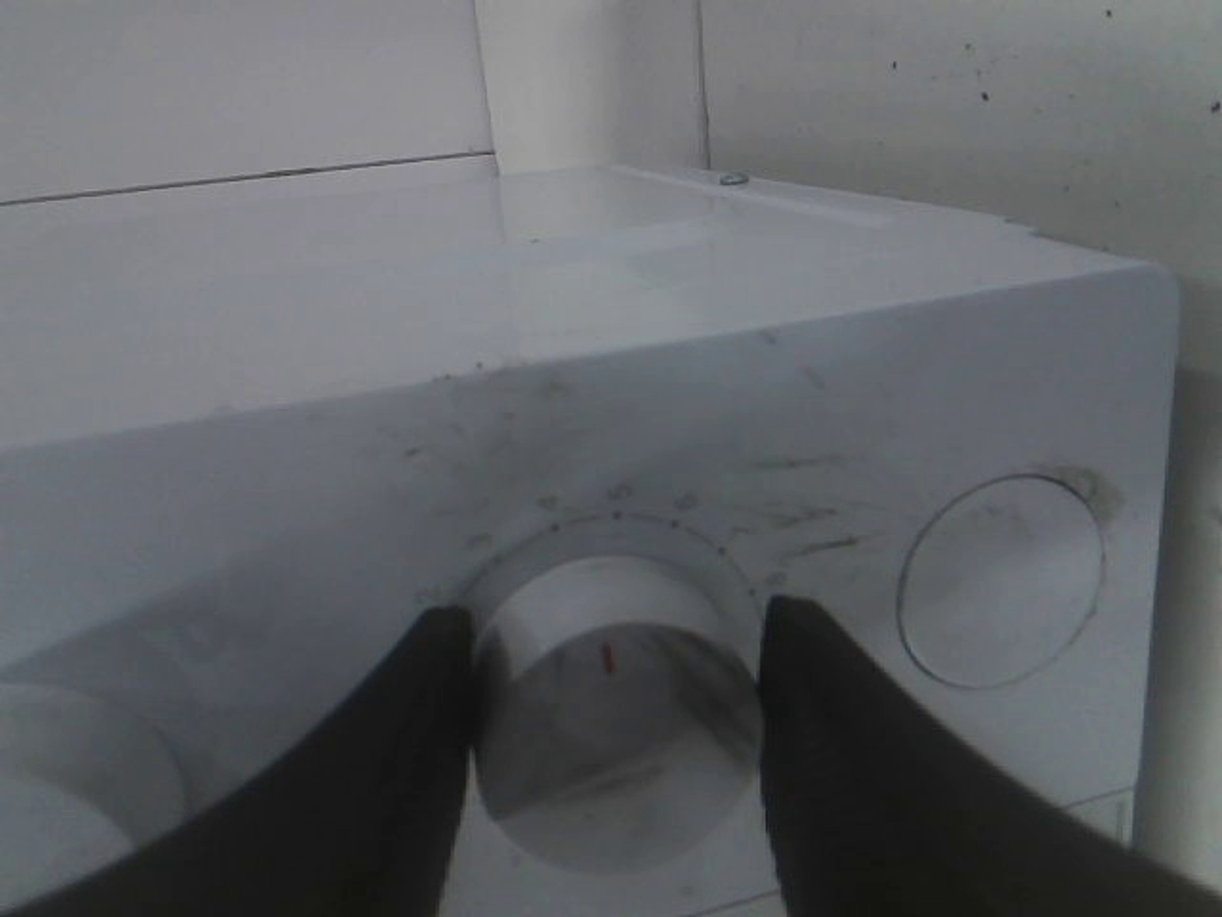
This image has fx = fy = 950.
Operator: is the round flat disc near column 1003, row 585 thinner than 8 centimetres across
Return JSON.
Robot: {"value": true}
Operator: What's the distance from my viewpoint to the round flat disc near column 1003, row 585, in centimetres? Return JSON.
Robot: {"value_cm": 14.6}
